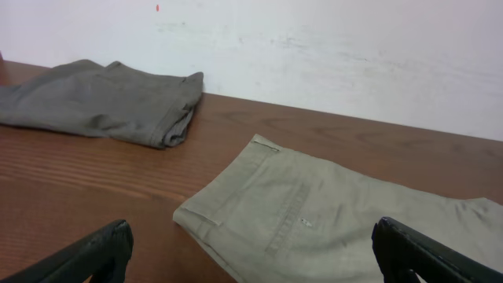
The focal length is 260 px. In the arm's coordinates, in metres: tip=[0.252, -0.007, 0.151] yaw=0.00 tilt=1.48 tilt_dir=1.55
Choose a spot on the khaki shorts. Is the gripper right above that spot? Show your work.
Khaki shorts: at (281, 217)
Going straight down, the gripper lands: below the image
Gap right in the image ≈ 0.068 m
Gap up in the image ≈ 0.159 m
Image right, in the arm's axes = (cos(yaw), sin(yaw)) = (cos(0.00), sin(0.00)) = (1.000, 0.000)
Image up, in the arm's axes = (-sin(yaw), cos(yaw)) = (0.000, 1.000)
Move = gap right · image right + gap up · image up = 0.068 · (1.000, 0.000) + 0.159 · (0.000, 1.000) = (0.068, 0.159) m
Target = tip + move = (0.252, -0.007) + (0.068, 0.159) = (0.320, 0.152) m
Length of the move = √(0.068² + 0.159²) = 0.173 m
Lined up (within 0.02 m)? 0.173 ≥ 0.02, so no
